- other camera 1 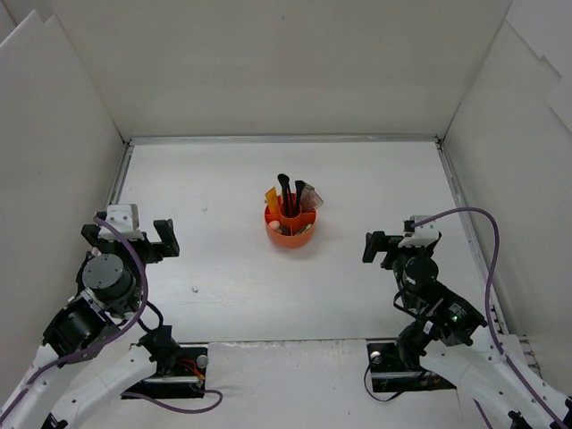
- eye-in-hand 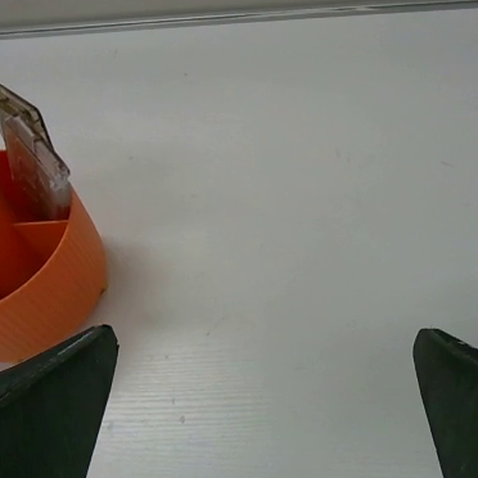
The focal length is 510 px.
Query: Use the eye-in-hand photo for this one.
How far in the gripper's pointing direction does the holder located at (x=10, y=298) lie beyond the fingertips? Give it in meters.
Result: Approx. 0.110m
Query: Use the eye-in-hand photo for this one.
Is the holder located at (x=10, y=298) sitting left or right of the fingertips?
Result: Left
